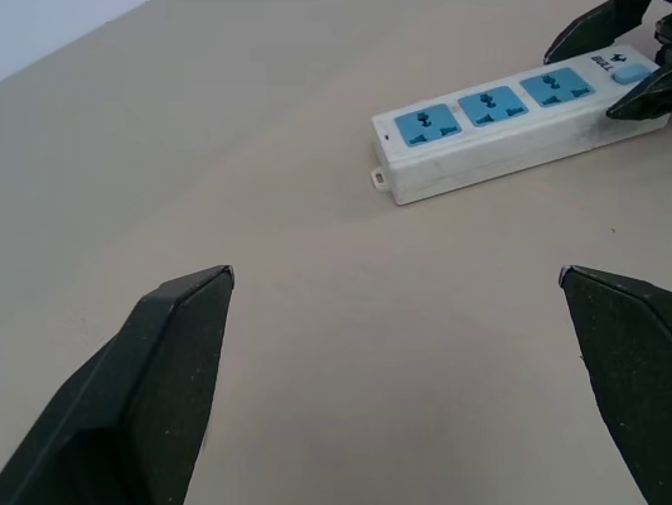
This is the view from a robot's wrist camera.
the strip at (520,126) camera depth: 0.280 m
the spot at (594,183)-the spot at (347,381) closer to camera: the spot at (347,381)
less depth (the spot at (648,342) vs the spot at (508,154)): the spot at (648,342)
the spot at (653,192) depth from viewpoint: 0.264 m
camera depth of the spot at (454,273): 0.262 m
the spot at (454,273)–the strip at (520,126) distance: 0.095 m
